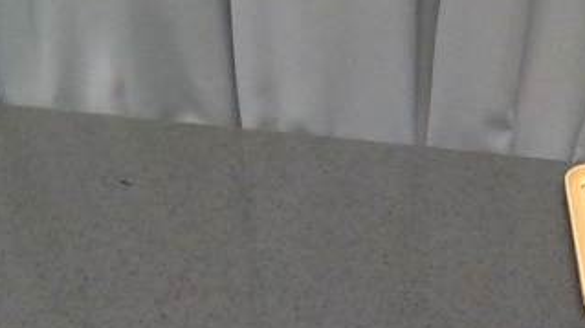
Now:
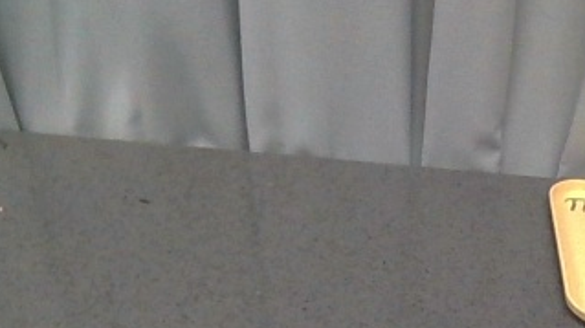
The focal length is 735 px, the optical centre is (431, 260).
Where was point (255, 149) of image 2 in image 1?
[247, 125]
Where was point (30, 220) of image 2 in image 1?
[0, 204]
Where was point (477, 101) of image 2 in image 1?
[488, 78]
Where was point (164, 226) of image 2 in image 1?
[145, 211]
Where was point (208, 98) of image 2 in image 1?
[196, 70]
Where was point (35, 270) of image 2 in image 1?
[3, 260]
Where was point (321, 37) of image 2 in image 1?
[319, 5]
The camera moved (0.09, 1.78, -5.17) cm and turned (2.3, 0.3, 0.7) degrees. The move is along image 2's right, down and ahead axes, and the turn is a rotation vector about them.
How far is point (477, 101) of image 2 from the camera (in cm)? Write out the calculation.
Same point in image 1: (488, 78)
Lens distortion: small
Without the rotation = (488, 78) rotated by (-2.3, -0.3, -0.7) degrees = (482, 108)
Disparity in y = 108 - 101 = 7 px, too small to triangulate
Estimated depth ≈ 71.5 cm
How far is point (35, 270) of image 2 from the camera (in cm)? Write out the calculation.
Same point in image 1: (3, 260)
Lens distortion: small
Without the rotation = (3, 260) rotated by (-2.3, -0.3, -0.7) degrees = (-2, 295)
Disparity in x = -2 - 35 = -37 px
Pixels from centre = -2 - 431 = -433 px
Depth = (focal length × move right - pixels from centre × move ahead) / disparity = (735 × 0.09 - (-433) × (-5.17)) / (-37) = (66.15 - 2238.61) / (-37) = -2172.46 / (-37) = 58.7 cm
